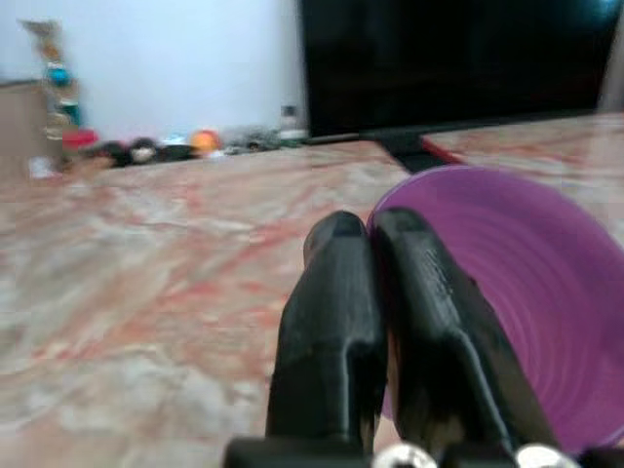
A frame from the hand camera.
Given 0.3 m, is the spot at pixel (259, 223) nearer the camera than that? No
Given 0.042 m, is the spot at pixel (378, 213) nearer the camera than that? No
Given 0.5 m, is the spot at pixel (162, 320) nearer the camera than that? Yes
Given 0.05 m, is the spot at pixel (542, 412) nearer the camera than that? No
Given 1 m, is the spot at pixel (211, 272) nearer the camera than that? Yes
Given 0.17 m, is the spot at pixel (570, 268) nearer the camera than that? Yes
